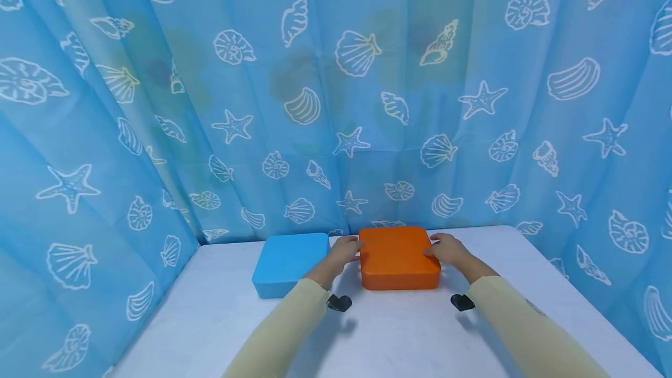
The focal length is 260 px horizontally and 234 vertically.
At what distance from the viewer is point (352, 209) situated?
2.598 feet

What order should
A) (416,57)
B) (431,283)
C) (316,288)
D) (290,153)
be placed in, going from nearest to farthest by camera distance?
(316,288) → (416,57) → (431,283) → (290,153)

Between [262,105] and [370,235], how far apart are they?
471 millimetres

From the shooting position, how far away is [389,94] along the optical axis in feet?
2.004

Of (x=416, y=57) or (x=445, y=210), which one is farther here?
(x=445, y=210)

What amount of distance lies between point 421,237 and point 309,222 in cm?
34.0

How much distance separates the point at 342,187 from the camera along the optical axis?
749mm

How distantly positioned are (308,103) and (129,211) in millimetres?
479

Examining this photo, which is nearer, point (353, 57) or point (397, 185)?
point (353, 57)

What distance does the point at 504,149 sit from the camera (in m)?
0.671

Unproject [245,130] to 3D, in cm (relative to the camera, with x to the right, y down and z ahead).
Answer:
(-21.5, -16.5, 65.8)

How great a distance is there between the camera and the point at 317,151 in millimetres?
696

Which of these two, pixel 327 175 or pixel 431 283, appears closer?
pixel 431 283

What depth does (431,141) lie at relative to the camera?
662mm

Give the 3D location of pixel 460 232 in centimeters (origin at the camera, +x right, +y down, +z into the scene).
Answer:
(39.3, 14.1, 78.5)

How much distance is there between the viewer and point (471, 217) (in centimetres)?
78.9

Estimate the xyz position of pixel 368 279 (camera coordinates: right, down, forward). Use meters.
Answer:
(0.092, 0.241, 0.628)

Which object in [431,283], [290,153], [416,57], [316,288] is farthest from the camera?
[290,153]

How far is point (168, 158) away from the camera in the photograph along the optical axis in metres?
0.748

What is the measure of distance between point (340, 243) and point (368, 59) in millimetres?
454

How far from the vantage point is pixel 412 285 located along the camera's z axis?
0.618m

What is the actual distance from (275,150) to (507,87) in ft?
1.913

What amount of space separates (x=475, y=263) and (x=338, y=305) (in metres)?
0.283
